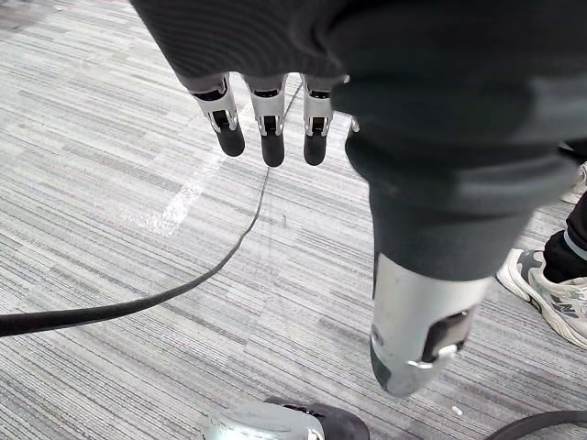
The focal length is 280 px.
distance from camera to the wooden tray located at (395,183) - Not found.
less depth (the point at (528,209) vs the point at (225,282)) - The point at (528,209).
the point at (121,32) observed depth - 1.11 meters.
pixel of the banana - Not in frame.
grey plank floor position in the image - (138,258)
